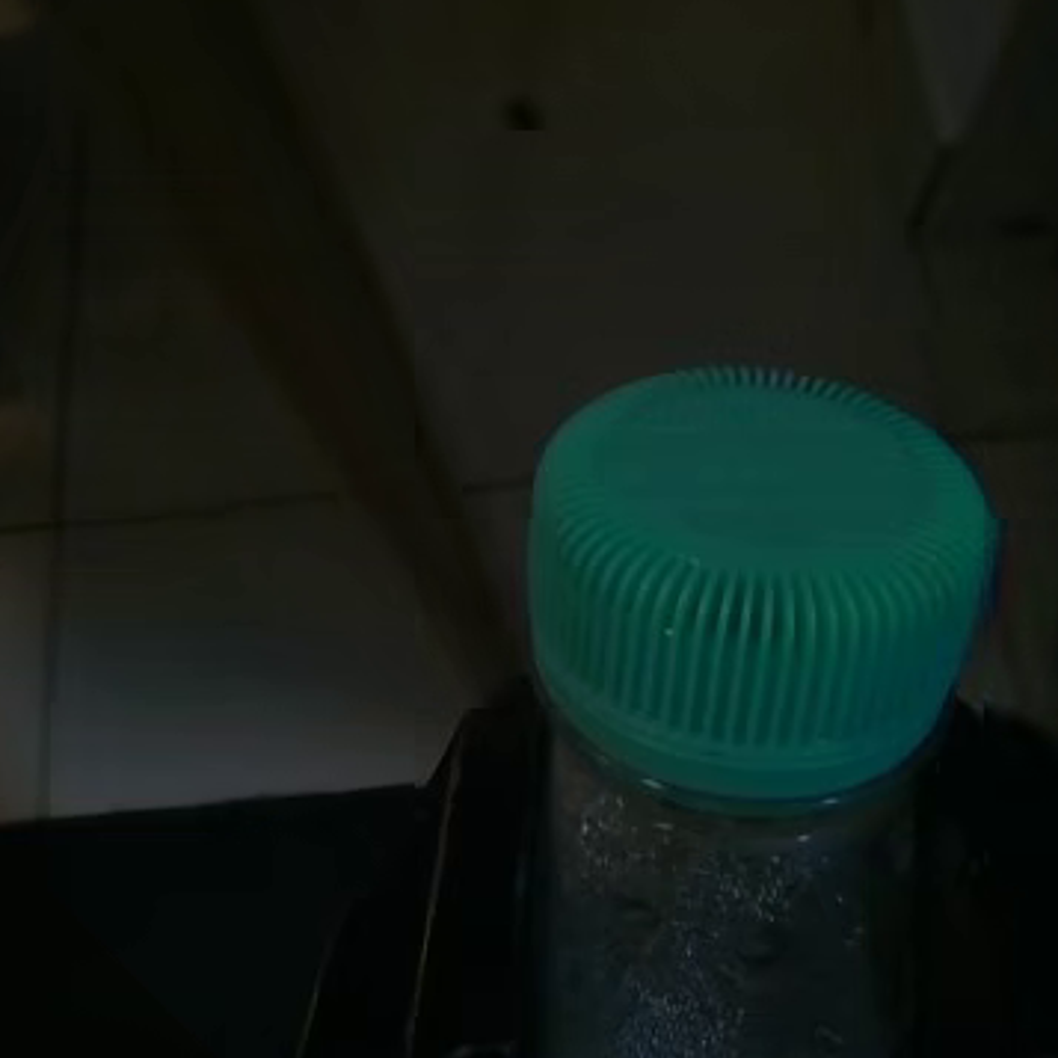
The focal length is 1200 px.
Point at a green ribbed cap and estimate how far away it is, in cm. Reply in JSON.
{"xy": [760, 543], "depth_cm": 6.8}
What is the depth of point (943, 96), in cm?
74.1
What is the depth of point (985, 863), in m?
0.075
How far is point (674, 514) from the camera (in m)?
0.070
